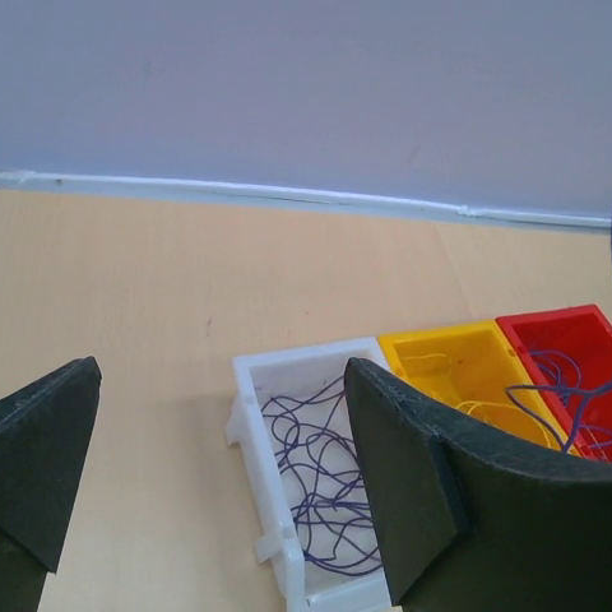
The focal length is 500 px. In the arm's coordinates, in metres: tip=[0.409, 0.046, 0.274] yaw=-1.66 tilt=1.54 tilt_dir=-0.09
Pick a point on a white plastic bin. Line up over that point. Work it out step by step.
White plastic bin: pixel (295, 372)
Going straight down, the gripper lands at: (172, 553)
Error right in the image: about 0.082 m
Error up in the image: about 0.120 m
Image right, in the arm's axes = (cos(yaw), sin(yaw)) = (cos(-1.66), sin(-1.66)) = (-0.089, -0.996)
Image up, in the arm's axes = (-sin(yaw), cos(yaw)) = (0.996, -0.089)
Move = error right * image right + error up * image up = 0.082 * (-0.089, -0.996) + 0.120 * (0.996, -0.089) = (0.112, -0.092) m
Goal = tip + move = (0.409, 0.046) + (0.112, -0.092) = (0.521, -0.046) m
Length of the move = sqrt(0.112^2 + (-0.092)^2) = 0.145 m
Lined up before moving (within 0.02 m)? 0.145 >= 0.02, so no
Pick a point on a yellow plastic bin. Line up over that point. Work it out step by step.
Yellow plastic bin: pixel (462, 366)
Going straight down, the gripper lands at: (172, 553)
Error right in the image: about 0.253 m
Error up in the image: about 0.161 m
Image right, in the arm's axes = (cos(yaw), sin(yaw)) = (cos(-1.66), sin(-1.66)) = (-0.089, -0.996)
Image up, in the arm's axes = (-sin(yaw), cos(yaw)) = (0.996, -0.089)
Move = error right * image right + error up * image up = 0.253 * (-0.089, -0.996) + 0.161 * (0.996, -0.089) = (0.138, -0.266) m
Goal = tip + move = (0.409, 0.046) + (0.138, -0.266) = (0.547, -0.220) m
Length of the move = sqrt(0.138^2 + (-0.266)^2) = 0.300 m
Lined up before moving (within 0.02 m)? 0.300 >= 0.02, so no
